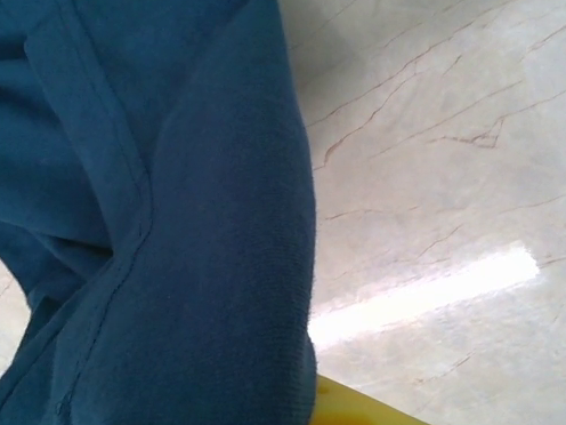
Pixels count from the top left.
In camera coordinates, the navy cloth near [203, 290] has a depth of 9.5 cm.
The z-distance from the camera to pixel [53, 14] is 17.7 cm.
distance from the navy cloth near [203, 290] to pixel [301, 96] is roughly 9.5 cm
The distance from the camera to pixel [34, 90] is 19.2 cm.
